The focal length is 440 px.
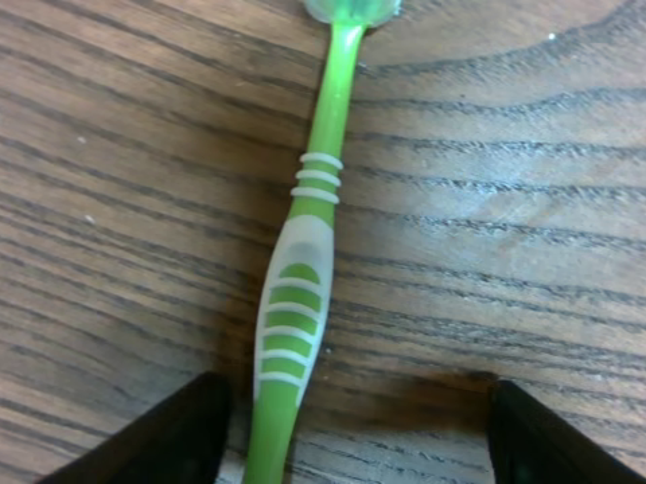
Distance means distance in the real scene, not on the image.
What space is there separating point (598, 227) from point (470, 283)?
3.0 centimetres

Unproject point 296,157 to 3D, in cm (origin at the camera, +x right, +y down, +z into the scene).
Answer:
(-0.5, -1.8, 9.3)

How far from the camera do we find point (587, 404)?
9.2 cm

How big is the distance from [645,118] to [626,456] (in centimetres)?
7.5

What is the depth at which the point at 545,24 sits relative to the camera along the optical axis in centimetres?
8.6

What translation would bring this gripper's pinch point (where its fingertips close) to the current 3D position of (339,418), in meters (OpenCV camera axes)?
(-0.003, 0.005, 0.002)

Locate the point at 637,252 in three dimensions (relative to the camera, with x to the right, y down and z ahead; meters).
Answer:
(0.068, 0.002, 0.089)

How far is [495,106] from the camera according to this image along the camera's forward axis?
0.09m

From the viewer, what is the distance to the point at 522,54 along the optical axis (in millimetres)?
87

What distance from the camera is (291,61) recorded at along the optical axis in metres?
0.09

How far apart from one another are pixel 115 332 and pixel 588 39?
0.390 ft

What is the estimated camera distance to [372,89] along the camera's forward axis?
9.0 centimetres

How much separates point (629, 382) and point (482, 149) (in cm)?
6.1

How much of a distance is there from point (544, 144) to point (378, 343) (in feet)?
0.18

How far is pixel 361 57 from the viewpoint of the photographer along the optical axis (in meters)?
0.09

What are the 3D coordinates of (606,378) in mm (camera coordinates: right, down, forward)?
(63, 30, 91)

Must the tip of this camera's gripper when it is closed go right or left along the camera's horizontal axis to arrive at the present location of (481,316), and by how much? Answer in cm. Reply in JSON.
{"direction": "right", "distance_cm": 2.8}

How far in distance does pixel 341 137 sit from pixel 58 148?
0.197 feet

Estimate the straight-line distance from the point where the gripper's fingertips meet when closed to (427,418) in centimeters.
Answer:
1.8

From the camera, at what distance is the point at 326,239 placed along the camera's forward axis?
0.09 m

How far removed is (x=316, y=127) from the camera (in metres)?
0.09
